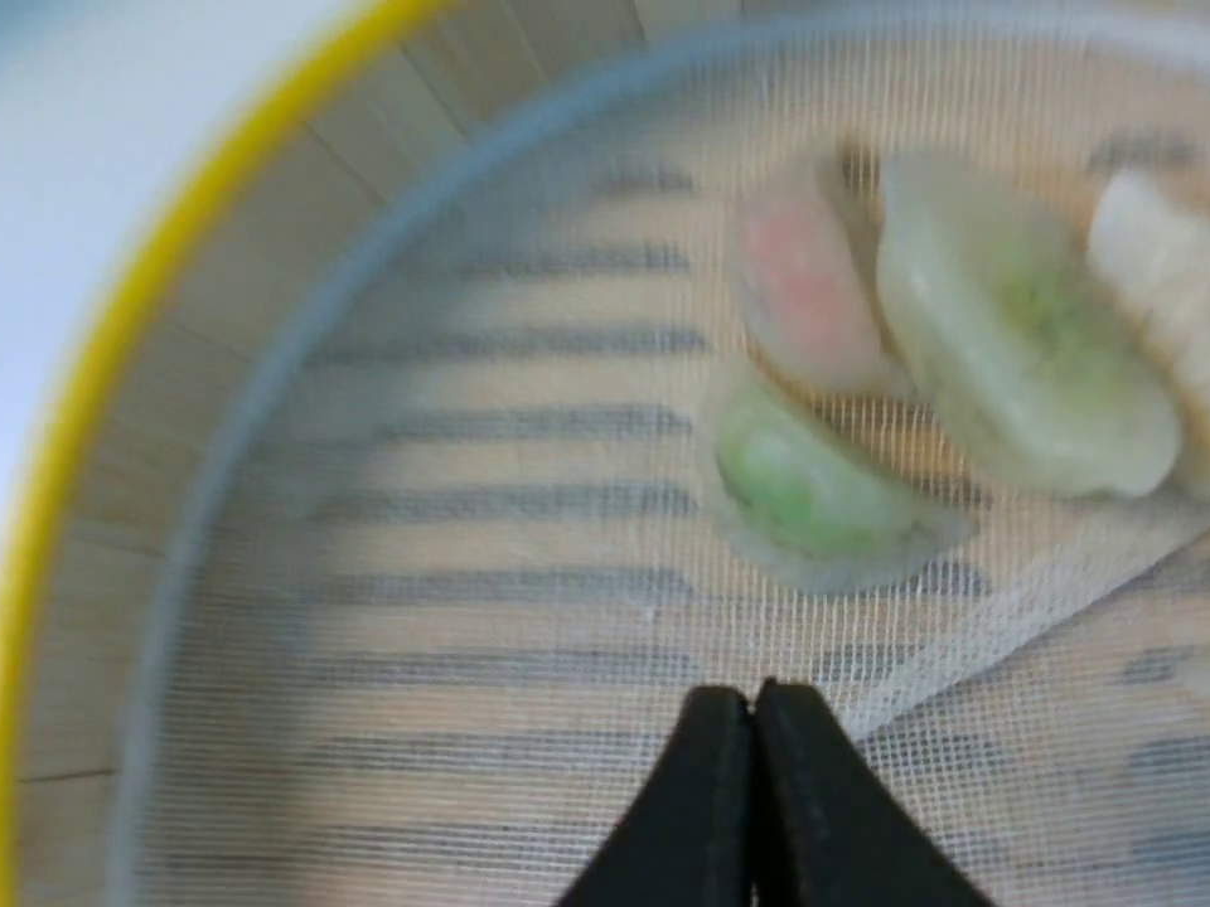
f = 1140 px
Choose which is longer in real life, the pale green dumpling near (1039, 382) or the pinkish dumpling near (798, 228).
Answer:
The pale green dumpling.
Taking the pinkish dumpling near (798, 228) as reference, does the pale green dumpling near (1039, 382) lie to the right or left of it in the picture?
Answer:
Right.
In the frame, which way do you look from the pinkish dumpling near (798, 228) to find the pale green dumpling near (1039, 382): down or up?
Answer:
Down.
